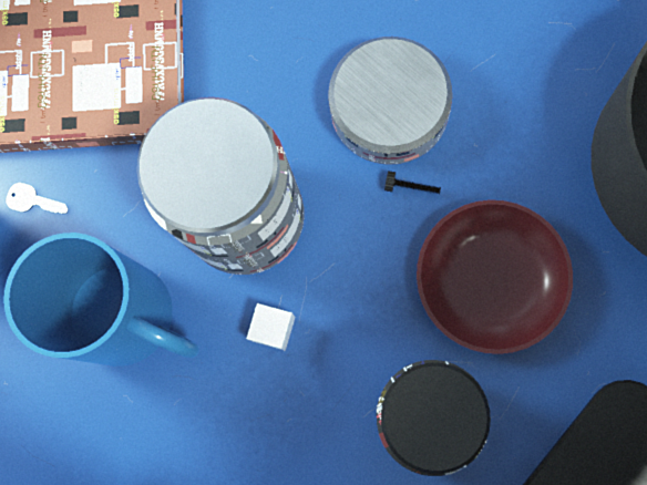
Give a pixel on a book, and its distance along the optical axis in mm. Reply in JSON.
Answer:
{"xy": [50, 62], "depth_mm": 599}

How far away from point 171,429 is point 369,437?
0.438 ft

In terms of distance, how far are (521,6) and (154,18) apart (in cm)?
26.8

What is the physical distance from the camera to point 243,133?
459 millimetres

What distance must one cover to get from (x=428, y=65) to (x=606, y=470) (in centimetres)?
29.2

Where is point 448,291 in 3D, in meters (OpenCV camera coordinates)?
(0.085, 0.034, 0.562)

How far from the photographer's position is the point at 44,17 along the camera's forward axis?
607 mm

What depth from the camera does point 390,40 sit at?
569 mm

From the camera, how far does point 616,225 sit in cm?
56.3

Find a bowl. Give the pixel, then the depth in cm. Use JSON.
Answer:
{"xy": [494, 277], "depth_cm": 56.3}

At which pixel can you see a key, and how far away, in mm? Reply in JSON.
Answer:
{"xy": [30, 199], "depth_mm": 598}

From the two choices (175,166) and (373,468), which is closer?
(175,166)

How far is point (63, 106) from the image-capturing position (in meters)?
0.592

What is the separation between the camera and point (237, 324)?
57.3 cm

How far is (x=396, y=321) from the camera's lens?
0.566 meters

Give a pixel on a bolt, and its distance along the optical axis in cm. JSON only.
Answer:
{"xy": [406, 184], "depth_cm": 57.4}

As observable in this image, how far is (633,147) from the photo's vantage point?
48.1 centimetres

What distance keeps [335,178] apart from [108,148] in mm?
166

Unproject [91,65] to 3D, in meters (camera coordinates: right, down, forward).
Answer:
(-0.165, -0.126, 0.597)
